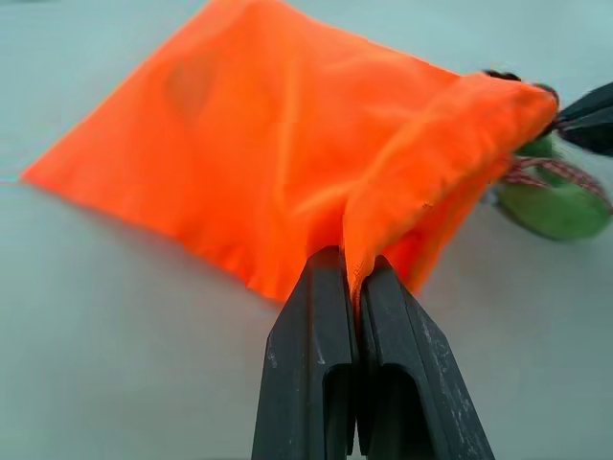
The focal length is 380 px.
Question: How far back from the lens is the green tassel located at <556, 201>? Use inches. No need to be exact. Tell me briefly.
Answer: 7 in, roughly.

Question: Which of the point at <153, 96> and the point at <144, 244> is at the greater distance from the camera? Answer in a sentence.
Answer: It would be the point at <153, 96>.

Question: Does the camera see the point at <167, 69> from a shorter distance than the point at <401, 306>?
Answer: no

Question: Tell me the distance from the viewpoint to the point at <555, 171>. Use inches. No need to be exact. Tell me briefly.
Answer: Depth: 7 in.

Question: Give me the depth of the point at <506, 82>. Use inches. No need to be exact. Answer in a sentence.
Answer: It's about 5 in away.

Question: Find the distance between the point at <164, 100> and the green tassel located at <556, 201>. Use inches. No need to be exact. Tell me briefly.
Answer: Looks like 7 in.

